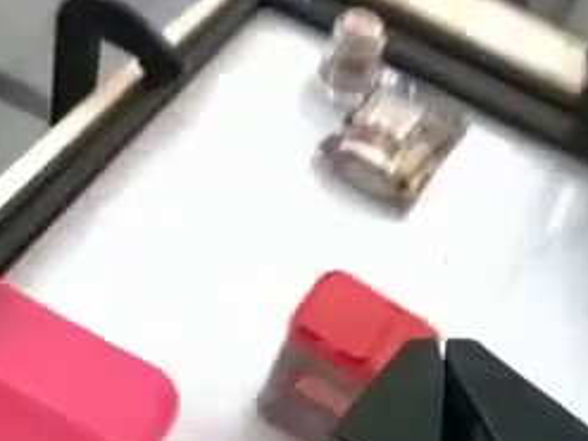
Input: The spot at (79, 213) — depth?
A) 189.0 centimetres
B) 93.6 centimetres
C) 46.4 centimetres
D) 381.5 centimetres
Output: C
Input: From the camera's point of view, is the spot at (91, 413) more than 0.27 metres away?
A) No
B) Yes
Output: B
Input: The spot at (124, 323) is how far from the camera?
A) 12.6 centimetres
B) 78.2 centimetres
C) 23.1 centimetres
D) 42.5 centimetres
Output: D
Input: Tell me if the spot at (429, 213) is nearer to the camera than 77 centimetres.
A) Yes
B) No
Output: A
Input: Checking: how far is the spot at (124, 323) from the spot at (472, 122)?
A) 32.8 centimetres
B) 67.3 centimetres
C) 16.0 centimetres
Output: A
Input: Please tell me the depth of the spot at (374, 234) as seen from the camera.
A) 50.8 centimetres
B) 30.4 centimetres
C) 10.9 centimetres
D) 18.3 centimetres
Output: A
